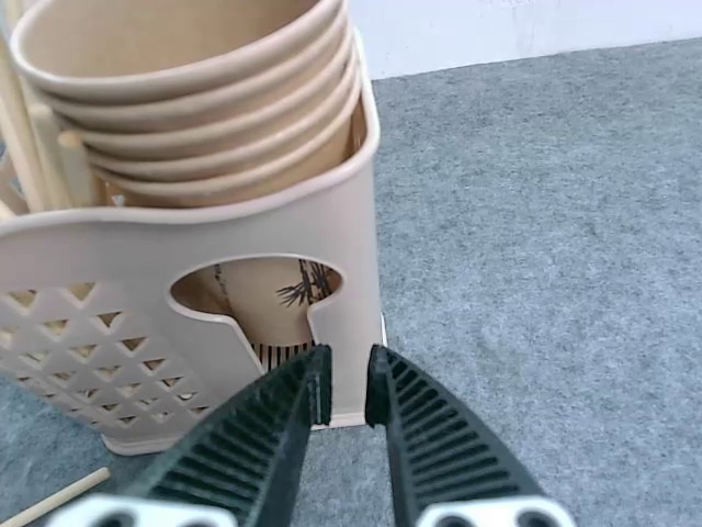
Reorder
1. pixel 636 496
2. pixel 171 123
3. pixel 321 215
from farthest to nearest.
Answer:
pixel 636 496 → pixel 321 215 → pixel 171 123

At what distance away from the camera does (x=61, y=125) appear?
0.104 meters

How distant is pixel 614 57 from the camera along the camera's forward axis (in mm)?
456

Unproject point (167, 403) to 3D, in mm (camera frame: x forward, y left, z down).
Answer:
(200, 79, 56)

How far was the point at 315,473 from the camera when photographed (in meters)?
0.223

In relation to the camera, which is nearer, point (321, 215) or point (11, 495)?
point (321, 215)

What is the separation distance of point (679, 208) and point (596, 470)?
19.3cm

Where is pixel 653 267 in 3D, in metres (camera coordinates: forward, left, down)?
(0.288, -0.168, 0.002)

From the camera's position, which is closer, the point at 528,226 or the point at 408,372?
the point at 408,372

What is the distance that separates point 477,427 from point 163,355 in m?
0.118

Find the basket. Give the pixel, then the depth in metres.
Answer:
(111, 318), 0.156 metres

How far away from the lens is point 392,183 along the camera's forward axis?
358 millimetres

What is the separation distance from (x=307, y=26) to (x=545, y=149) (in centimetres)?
31.3

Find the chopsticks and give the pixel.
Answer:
(27,132)

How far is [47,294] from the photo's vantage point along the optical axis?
0.136 m

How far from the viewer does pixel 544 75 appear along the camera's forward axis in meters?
0.445

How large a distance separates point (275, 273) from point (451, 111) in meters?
0.316

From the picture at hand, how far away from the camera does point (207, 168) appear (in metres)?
0.108

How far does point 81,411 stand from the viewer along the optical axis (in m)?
0.196

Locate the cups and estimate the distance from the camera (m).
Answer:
(188, 99), 0.095 m
